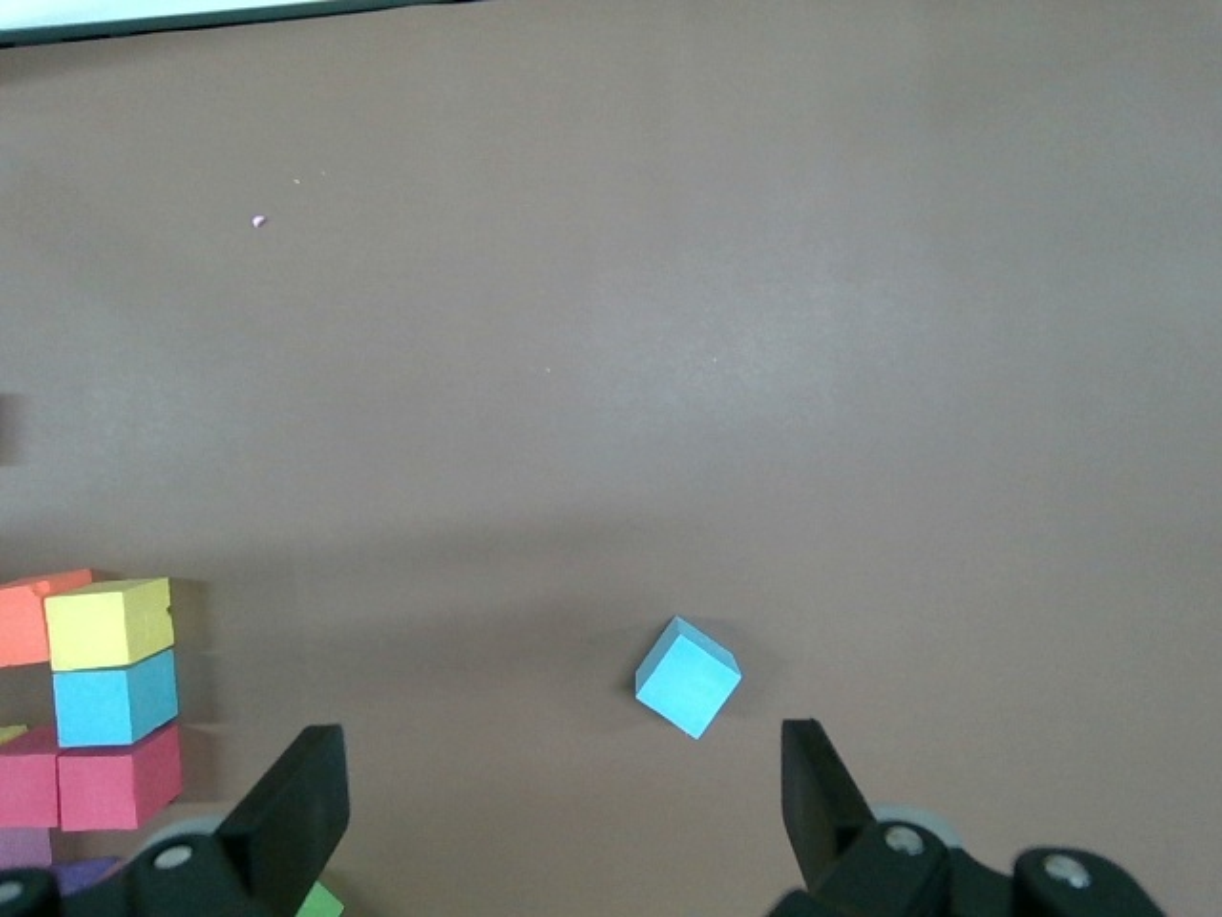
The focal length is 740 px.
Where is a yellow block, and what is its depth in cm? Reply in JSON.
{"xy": [104, 625], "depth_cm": 56.7}
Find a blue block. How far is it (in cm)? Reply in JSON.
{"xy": [104, 705], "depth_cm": 56.8}
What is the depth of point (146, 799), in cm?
58.7
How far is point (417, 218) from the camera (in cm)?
60.7
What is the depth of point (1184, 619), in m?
0.610
